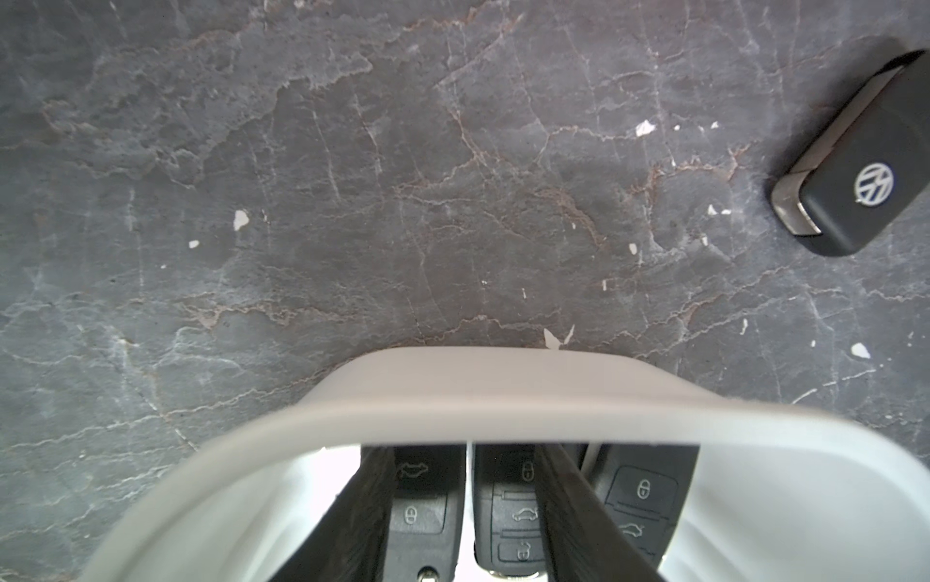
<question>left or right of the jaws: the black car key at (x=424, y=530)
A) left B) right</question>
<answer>A) left</answer>
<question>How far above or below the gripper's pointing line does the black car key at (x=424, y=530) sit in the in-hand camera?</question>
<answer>15 mm down</answer>
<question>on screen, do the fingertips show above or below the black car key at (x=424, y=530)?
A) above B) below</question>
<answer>A) above</answer>
